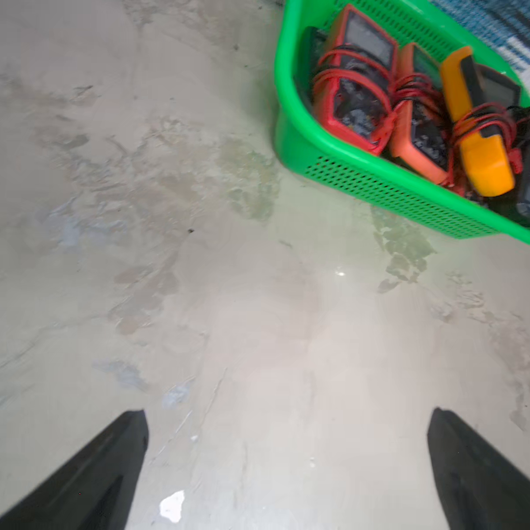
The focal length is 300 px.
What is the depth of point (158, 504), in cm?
20.7
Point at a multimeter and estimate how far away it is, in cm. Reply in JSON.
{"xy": [481, 91], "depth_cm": 27.8}
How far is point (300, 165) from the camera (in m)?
0.309
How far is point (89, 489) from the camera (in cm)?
6.8
